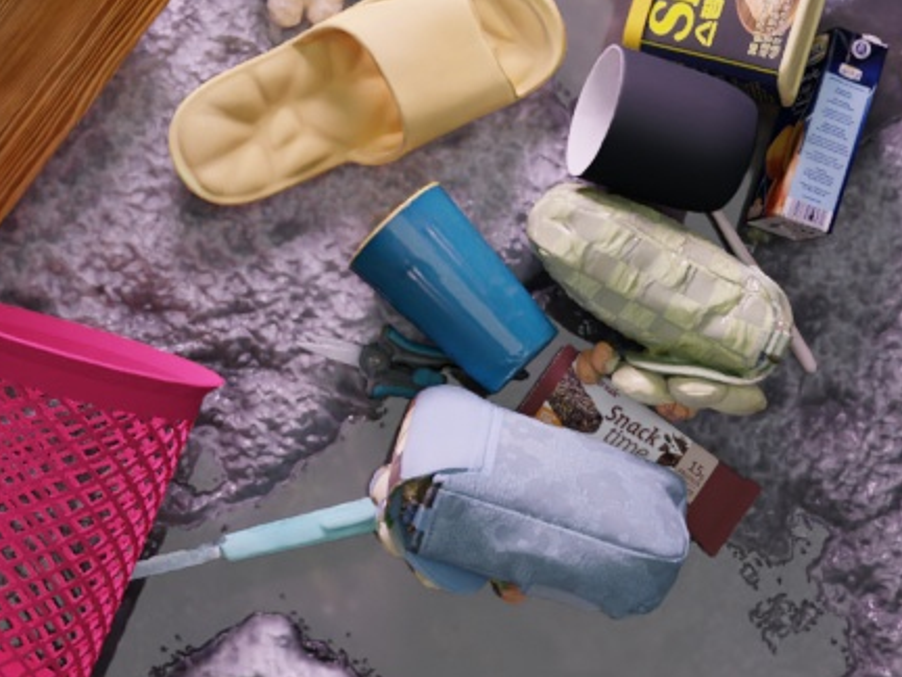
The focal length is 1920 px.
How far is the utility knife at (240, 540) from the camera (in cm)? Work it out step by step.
Opposite edges: (132, 569), (377, 514)
Real size parallel to the image plane ≈ 15.7 cm
Size in the image = √((377 − 132)² + (569 − 514)²) = 251 px
Distance = focal length × real size / size in the image = 1920 × 15.7 / 251 = 120.1 cm
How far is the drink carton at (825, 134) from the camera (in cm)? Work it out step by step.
Opposite edges: (852, 31), (783, 238)
Real size parallel to the image plane ≈ 14.0 cm
Size in the image = √((852 − 783)² + (238 − 31)²) = 218 px
Distance = focal length × real size / size in the image = 1920 × 14.0 / 218 = 123.3 cm
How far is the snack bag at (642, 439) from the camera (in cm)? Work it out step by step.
Opposite edges: (540, 374), (738, 523)
Real size parallel to the image plane ≈ 15.8 cm
Size in the image = √((738 − 540)² + (523 − 374)²) = 248 px
Distance = focal length × real size / size in the image = 1920 × 15.8 / 248 = 122.3 cm
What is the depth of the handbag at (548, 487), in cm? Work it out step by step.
Opposite edges: (381, 467), (678, 576)
Real size parallel to the image plane ≈ 19.4 cm
Size in the image = √((678 − 381)² + (576 − 467)²) = 316 px
Distance = focal length × real size / size in the image = 1920 × 19.4 / 316 = 117.9 cm
